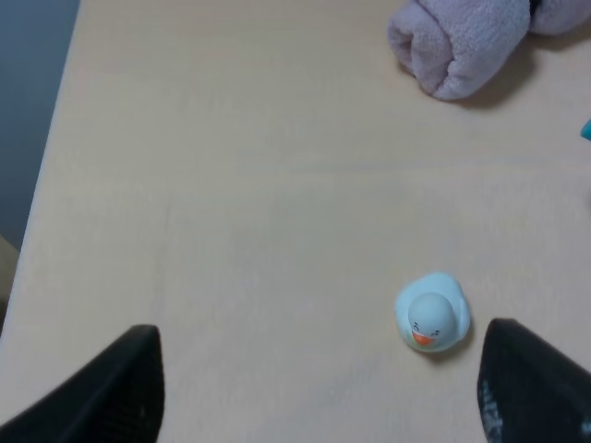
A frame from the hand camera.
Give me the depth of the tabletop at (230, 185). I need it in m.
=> About 0.435 m from the camera.
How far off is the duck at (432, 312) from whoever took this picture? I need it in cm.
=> The depth is 33.4 cm.
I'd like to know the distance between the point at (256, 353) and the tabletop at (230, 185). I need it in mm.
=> About 136 mm.
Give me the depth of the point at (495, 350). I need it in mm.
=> I'd estimate 106 mm.
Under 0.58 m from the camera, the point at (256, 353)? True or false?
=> True.
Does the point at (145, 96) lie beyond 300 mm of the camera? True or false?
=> True.
